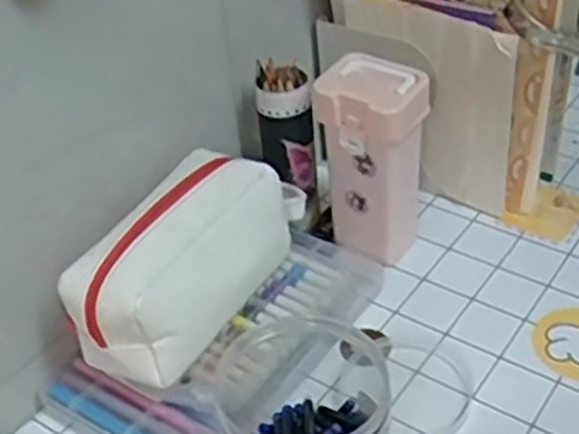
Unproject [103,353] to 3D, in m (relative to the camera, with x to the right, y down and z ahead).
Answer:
(-0.129, 0.096, 0.569)

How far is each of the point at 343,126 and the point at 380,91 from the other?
0.141 ft

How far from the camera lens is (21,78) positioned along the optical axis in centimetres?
53.7

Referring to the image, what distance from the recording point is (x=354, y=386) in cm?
61.4

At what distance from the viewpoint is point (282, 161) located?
0.72 meters

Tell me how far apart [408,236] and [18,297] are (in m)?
0.35

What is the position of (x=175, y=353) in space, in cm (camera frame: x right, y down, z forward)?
(-7.8, 9.5, 55.9)

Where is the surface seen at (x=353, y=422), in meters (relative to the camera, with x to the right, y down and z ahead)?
(0.041, 0.133, 0.514)

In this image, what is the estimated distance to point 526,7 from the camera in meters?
0.67

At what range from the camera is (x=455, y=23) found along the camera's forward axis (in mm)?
690

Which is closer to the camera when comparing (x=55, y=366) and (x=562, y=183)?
(x=55, y=366)

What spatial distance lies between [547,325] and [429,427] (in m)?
0.15

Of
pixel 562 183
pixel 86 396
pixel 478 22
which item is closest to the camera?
pixel 86 396

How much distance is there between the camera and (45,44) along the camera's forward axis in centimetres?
54.4

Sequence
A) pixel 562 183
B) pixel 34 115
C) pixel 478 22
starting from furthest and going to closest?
pixel 562 183, pixel 478 22, pixel 34 115

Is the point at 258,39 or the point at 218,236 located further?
the point at 258,39

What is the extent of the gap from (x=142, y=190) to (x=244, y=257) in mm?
116

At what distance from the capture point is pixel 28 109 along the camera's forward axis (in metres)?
0.55

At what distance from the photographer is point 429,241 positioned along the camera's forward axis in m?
0.77

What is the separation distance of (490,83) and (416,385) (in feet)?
0.91

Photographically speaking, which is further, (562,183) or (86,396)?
(562,183)

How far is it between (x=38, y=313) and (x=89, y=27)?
21.5 centimetres

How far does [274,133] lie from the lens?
0.71 metres
